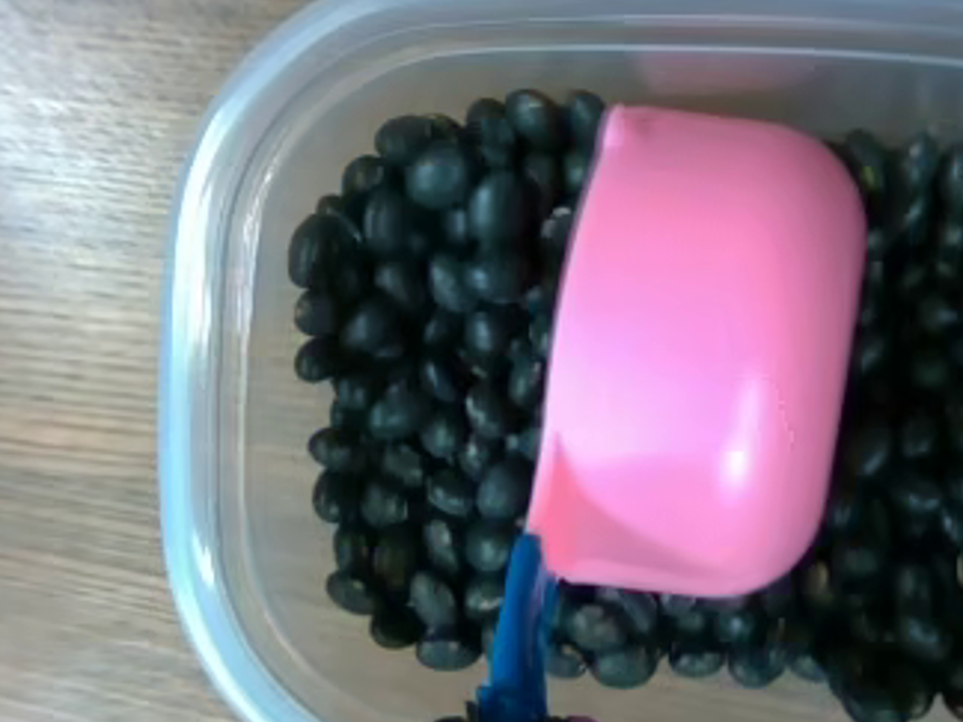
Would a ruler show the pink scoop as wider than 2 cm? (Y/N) Y
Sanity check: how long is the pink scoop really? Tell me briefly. Estimated 6.7 cm.
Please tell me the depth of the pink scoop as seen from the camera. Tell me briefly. Its depth is about 13.1 cm.
